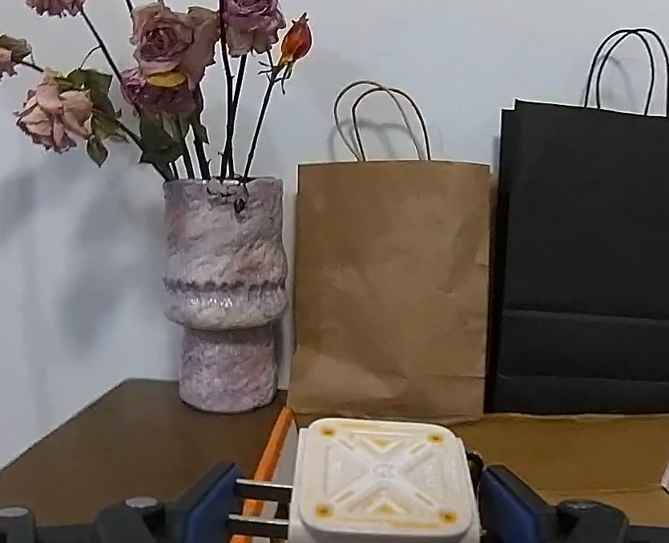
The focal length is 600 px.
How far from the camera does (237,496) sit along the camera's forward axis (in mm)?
130

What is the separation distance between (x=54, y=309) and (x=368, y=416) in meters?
0.453

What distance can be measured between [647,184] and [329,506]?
50.8 centimetres

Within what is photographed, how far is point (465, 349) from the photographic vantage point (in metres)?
0.579

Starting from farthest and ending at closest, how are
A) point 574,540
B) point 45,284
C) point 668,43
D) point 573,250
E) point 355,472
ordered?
point 45,284 → point 668,43 → point 573,250 → point 355,472 → point 574,540

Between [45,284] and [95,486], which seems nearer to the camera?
[95,486]

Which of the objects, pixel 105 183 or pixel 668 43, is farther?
pixel 105 183

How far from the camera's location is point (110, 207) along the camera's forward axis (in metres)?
0.717

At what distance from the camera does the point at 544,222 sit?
531mm

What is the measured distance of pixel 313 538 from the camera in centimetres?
11.2

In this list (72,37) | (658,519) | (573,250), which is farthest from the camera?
(72,37)

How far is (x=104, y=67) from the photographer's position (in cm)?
68.2

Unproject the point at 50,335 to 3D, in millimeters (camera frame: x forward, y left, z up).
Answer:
(756, 391, -80)

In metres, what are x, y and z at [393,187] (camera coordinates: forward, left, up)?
(0.603, -0.060, 0.085)

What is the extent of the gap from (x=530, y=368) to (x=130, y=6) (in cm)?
62.2

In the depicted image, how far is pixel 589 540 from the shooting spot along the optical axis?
0.268ft

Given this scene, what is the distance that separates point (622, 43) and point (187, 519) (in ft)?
2.220

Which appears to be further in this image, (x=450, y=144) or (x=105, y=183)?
(x=105, y=183)

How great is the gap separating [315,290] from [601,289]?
292mm

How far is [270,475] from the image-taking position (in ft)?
1.089

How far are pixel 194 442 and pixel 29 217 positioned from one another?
1.391 feet

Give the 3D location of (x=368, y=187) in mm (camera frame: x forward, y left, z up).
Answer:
(612, -35, 86)

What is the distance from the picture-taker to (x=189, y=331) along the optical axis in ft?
1.987
